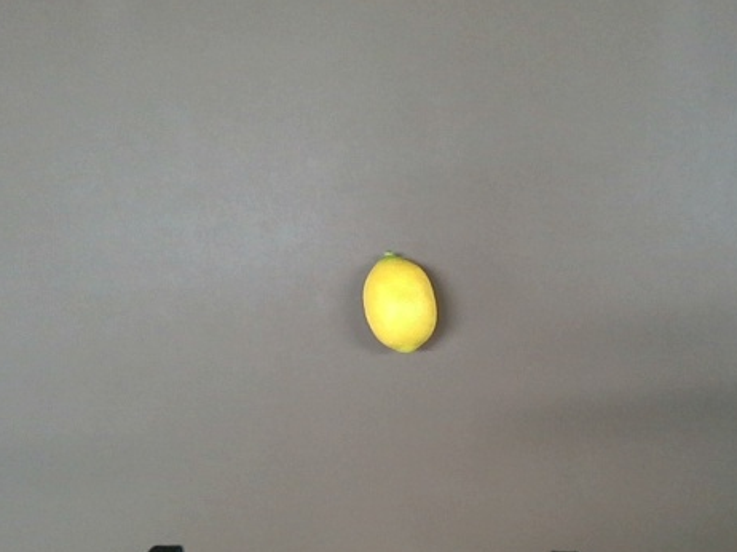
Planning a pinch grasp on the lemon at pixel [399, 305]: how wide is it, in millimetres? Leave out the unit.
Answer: 65
